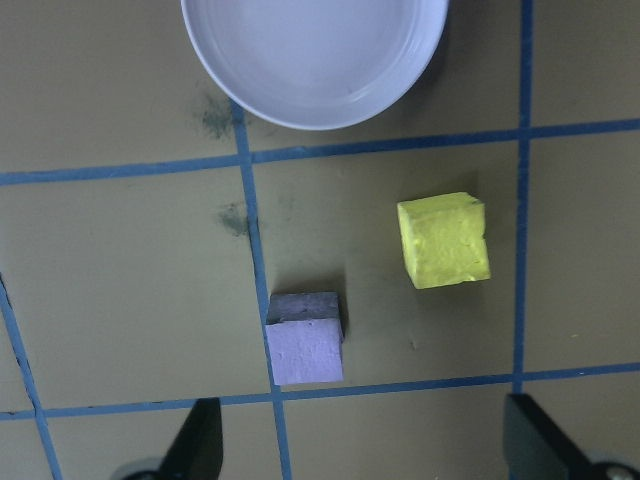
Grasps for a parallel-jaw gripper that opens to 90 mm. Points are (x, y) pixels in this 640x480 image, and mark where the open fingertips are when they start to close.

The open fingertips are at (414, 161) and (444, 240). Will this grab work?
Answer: No

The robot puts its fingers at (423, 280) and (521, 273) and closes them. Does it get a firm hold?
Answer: No

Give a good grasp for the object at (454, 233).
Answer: [[393, 244], [486, 229]]

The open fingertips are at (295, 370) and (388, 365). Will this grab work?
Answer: No

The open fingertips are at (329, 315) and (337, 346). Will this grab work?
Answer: No

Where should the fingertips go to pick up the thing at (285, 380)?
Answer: [[261, 338], [352, 330]]

